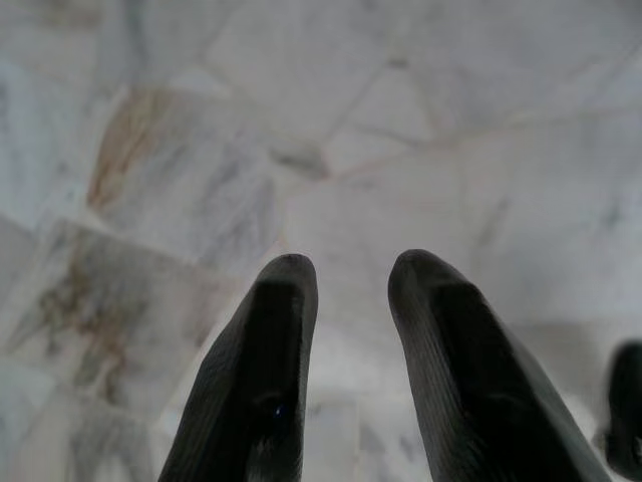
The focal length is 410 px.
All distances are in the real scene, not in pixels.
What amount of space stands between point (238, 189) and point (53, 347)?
54.4 cm

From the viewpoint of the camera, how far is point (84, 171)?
0.888 m

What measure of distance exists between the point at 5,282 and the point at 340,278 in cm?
77.8

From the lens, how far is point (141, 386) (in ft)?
2.740

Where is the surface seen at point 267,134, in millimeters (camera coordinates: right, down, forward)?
(-116, -216, 813)

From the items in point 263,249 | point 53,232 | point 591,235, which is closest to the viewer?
point 591,235

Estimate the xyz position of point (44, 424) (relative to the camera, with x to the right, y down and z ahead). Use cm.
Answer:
(-60.9, 39.5, 87.8)

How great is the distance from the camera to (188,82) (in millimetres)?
850

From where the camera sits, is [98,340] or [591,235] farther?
[98,340]

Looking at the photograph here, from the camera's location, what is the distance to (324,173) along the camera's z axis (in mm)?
778

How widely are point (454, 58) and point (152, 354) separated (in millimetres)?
844

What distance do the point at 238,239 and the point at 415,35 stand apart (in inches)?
20.90

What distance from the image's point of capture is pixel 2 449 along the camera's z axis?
35.38 inches

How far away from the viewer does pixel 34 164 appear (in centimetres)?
91.6

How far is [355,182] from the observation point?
0.758 meters

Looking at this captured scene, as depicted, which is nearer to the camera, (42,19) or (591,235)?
(591,235)

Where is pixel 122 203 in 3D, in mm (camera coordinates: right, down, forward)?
(-432, -83, 866)

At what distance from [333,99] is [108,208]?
530 mm

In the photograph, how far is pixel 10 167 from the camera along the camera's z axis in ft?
3.047

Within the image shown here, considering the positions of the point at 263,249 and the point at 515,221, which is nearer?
the point at 515,221

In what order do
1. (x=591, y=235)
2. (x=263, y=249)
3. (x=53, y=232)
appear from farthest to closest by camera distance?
(x=53, y=232) → (x=263, y=249) → (x=591, y=235)

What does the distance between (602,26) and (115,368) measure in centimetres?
120.0

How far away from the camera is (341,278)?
0.736 m
